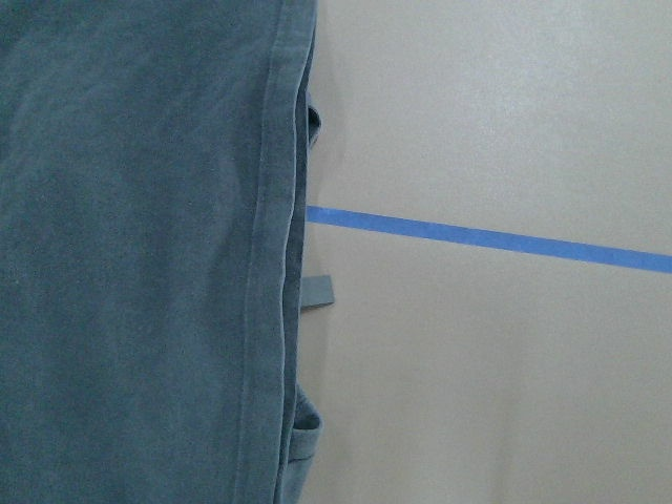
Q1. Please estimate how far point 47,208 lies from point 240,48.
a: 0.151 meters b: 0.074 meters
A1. a

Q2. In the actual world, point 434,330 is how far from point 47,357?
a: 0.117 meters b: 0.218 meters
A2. b

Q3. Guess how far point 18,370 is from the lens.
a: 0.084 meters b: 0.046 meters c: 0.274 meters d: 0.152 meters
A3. c

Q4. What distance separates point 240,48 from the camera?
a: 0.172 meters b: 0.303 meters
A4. b

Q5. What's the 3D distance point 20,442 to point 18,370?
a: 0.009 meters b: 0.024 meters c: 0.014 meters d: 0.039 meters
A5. d

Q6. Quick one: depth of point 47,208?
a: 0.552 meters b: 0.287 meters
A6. b

